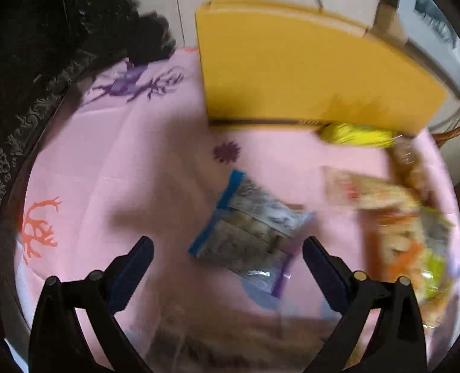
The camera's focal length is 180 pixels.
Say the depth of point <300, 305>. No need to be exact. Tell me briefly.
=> About 4 inches.
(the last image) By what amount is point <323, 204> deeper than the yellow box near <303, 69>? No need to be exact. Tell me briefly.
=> It's 1 inch deeper.
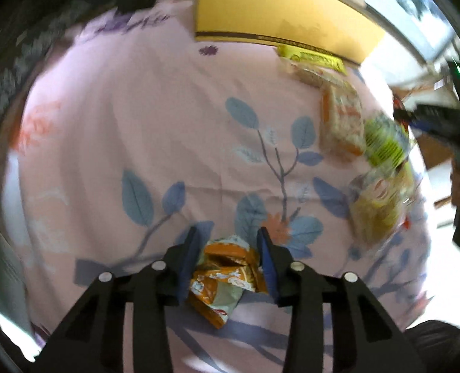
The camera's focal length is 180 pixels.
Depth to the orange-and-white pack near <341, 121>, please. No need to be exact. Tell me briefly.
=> Approximately 6 inches.
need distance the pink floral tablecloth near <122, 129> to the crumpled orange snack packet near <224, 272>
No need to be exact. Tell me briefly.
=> Roughly 6 inches.
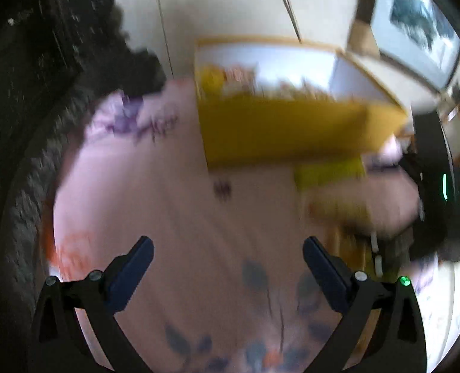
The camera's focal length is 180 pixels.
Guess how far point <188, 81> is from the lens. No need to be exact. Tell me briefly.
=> About 15 inches.
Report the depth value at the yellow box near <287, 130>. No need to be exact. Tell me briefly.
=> The yellow box near <287, 130> sits about 7 inches away.
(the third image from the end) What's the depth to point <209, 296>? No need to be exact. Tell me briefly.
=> Somewhere near 4 inches.
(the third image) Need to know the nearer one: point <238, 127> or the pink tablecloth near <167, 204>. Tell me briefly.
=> Point <238, 127> is closer to the camera.
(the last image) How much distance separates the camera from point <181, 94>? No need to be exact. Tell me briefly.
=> 14 inches.
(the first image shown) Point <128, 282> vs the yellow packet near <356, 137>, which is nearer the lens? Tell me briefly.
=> I'd say point <128, 282>.
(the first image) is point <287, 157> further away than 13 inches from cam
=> Nope
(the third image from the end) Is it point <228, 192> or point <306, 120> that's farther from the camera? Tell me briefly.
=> Point <306, 120> is farther.
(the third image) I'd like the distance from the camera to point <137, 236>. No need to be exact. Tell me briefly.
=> It's 8 inches away.
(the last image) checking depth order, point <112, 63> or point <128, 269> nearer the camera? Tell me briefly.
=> The closer one is point <128, 269>.
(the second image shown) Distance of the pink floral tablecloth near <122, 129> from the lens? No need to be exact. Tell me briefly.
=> 5 inches.
